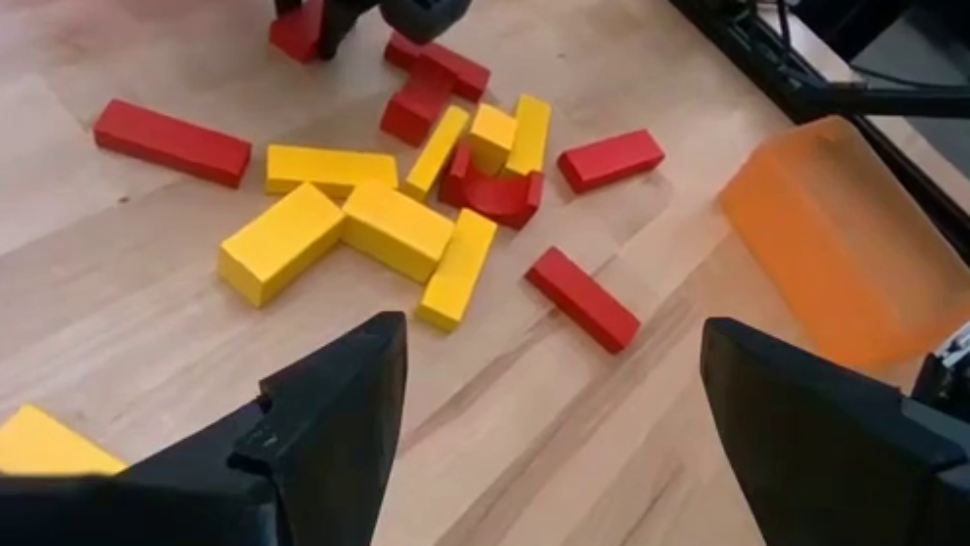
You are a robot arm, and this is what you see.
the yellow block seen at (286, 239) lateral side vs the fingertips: left
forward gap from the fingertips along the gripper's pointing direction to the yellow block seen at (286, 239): 207 millimetres
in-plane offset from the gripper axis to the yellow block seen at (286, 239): left 117 millimetres and down 55 millimetres
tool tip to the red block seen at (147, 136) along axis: 238 millimetres
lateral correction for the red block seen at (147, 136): left 197 millimetres
